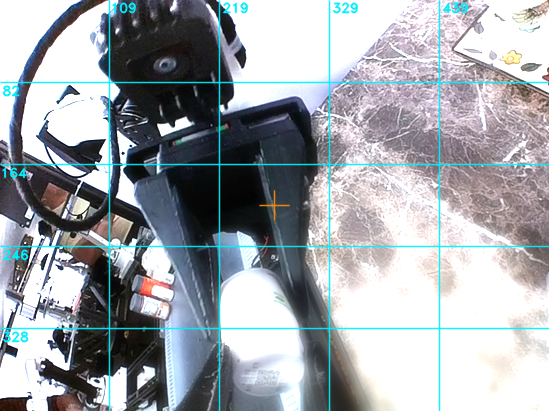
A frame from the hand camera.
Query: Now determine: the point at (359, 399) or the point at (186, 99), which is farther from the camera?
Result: The point at (359, 399)
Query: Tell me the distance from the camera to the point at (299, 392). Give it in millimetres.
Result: 345 mm
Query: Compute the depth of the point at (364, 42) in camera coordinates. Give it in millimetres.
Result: 592 mm
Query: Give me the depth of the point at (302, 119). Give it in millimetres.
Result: 144 mm
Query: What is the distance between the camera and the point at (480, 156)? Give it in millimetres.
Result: 290 mm
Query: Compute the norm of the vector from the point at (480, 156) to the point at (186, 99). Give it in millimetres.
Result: 349 mm
